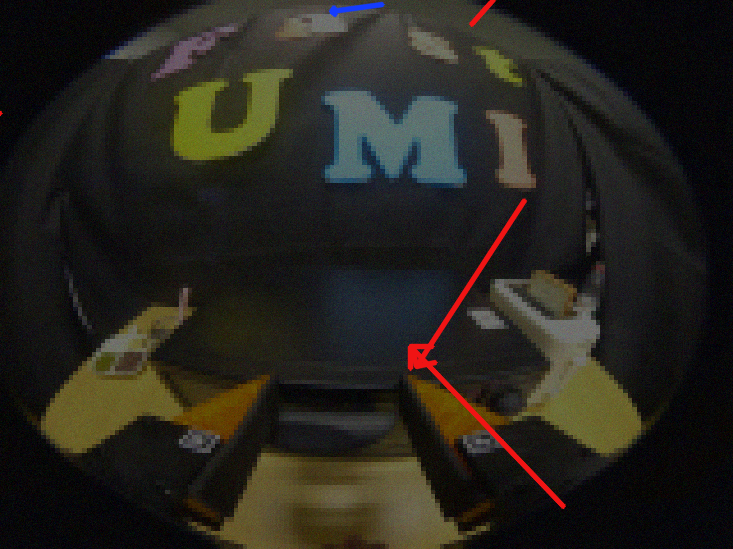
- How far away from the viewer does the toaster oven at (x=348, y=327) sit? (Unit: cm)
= 19.9
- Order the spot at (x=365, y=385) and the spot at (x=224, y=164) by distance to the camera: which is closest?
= spot at (x=365, y=385)
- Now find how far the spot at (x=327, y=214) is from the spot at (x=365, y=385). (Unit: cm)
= 44.1
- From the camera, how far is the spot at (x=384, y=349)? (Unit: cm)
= 17.3
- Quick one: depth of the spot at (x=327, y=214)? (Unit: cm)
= 50.7
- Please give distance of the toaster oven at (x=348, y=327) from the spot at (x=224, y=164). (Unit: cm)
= 49.3
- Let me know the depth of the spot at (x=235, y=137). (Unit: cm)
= 39.9
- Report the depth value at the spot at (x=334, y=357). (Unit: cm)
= 16.1
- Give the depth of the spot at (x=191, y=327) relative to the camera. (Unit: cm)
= 17.6
